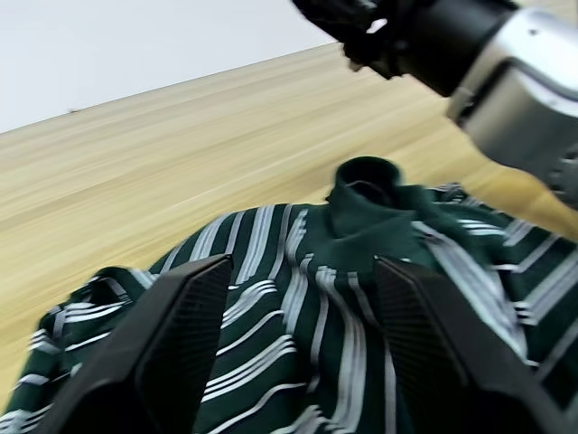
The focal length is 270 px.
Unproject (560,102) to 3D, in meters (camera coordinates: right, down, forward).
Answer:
(0.123, -0.061, 0.124)

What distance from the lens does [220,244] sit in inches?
7.84

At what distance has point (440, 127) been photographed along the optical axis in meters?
0.343

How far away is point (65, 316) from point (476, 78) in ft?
0.845

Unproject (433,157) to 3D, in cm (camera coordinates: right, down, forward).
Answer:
(14.8, -8.1, 28.9)

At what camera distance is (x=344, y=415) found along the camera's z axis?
11.5 cm

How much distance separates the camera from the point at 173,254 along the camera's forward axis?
0.192m

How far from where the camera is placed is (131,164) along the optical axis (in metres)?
0.360

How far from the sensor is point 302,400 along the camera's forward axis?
124 millimetres

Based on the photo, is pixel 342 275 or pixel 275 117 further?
pixel 275 117

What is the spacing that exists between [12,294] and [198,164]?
0.214 m

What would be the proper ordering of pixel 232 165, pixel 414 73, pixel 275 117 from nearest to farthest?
pixel 414 73, pixel 232 165, pixel 275 117

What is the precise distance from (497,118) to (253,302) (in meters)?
0.170

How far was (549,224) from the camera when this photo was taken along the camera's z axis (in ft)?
0.636

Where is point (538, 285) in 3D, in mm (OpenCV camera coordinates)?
(135, 28, 150)

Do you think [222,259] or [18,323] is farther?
[18,323]

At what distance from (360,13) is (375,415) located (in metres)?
0.216

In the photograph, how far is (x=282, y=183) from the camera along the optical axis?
0.939 ft

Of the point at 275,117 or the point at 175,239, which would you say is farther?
the point at 275,117

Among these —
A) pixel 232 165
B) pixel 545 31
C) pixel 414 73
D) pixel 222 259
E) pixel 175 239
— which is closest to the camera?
pixel 222 259

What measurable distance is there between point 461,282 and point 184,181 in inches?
11.41

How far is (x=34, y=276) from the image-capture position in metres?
0.215

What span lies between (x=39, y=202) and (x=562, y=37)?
1.500 ft
